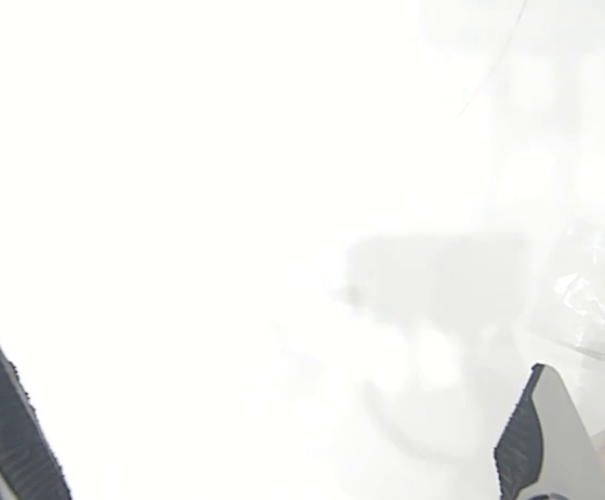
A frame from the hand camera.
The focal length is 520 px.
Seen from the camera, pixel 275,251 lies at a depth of 231 millimeters.
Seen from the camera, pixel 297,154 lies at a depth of 227 millimeters.
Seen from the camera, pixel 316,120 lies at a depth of 224 millimeters.
